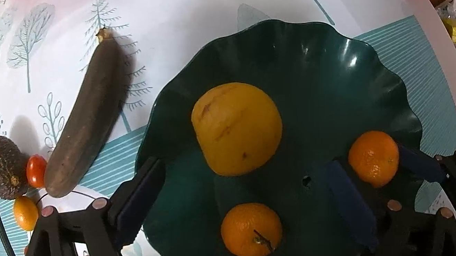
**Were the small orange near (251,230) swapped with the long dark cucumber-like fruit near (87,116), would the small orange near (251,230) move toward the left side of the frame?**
yes

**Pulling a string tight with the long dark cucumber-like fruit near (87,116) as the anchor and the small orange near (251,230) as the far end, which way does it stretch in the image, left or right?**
right

